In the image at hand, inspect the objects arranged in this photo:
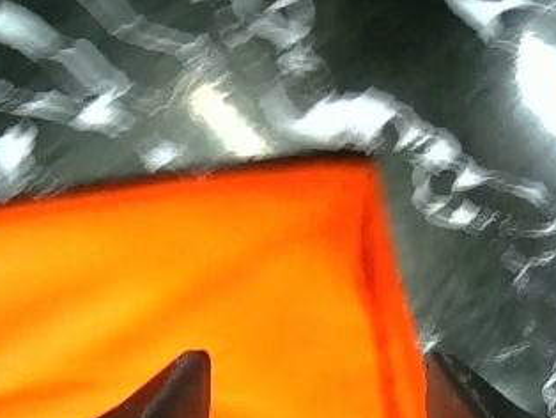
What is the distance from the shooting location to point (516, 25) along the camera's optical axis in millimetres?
168

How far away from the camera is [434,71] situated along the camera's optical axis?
0.583ft

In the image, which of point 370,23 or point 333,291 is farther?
point 333,291

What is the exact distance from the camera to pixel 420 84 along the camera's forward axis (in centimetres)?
18.0

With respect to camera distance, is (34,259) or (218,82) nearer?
(218,82)

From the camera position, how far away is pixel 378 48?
0.583 feet

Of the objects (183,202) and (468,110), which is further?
(183,202)

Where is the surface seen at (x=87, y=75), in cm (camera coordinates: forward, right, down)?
(19.7, -5.2, -3.6)

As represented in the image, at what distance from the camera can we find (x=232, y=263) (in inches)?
8.64

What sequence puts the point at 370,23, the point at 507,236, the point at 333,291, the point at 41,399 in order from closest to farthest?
the point at 370,23 < the point at 507,236 < the point at 333,291 < the point at 41,399

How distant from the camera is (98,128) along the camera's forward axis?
0.673 feet

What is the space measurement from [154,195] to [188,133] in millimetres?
24

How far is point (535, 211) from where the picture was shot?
0.191m

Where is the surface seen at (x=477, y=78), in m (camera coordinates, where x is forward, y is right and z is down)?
(0.177, 0.051, -0.033)

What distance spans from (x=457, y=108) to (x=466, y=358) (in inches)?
3.44

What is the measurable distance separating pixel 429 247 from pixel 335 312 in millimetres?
39

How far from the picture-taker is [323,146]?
19.4 centimetres

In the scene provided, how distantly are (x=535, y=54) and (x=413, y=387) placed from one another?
0.117 m

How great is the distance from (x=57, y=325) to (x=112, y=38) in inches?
4.22

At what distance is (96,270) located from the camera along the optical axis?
0.231m

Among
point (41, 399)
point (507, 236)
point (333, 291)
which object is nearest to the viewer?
point (507, 236)

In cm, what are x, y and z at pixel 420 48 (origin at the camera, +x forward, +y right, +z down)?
(17.6, 3.6, -4.0)

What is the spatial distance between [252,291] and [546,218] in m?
0.093
